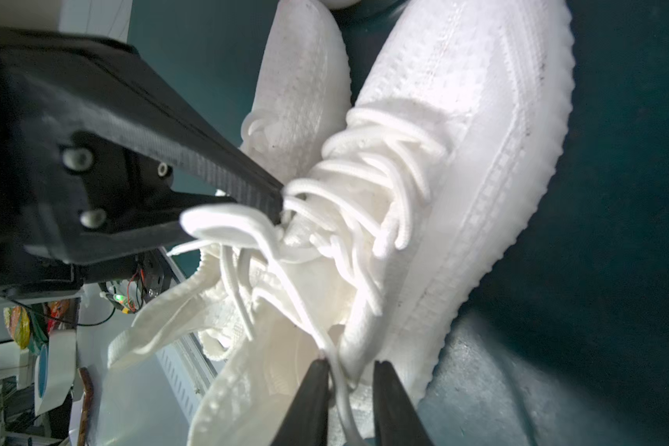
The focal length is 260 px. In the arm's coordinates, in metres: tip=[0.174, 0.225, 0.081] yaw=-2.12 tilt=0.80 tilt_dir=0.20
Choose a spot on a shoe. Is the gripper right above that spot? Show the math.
Shoe: at (302, 98)
Going straight down, the gripper lands at: (343, 378)
Gap right in the picture ≈ -0.053 m
Gap up in the picture ≈ 0.131 m
Picture right, in the arm's axes = (cos(yaw), sin(yaw)) = (cos(-2.12), sin(-2.12)) = (-0.522, -0.853)
Picture up, in the arm's axes = (-sin(yaw), cos(yaw)) = (0.853, -0.522)
Move = gap right × picture right + gap up × picture up = -0.053 × (-0.522, -0.853) + 0.131 × (0.853, -0.522) = (0.139, -0.023) m
Target = tip + move = (0.174, 0.225) + (0.139, -0.023) = (0.313, 0.202) m
Length of the move = √(0.139² + (-0.023)²) = 0.141 m
Lined up (within 0.02 m)? 0.141 ≥ 0.02, so no
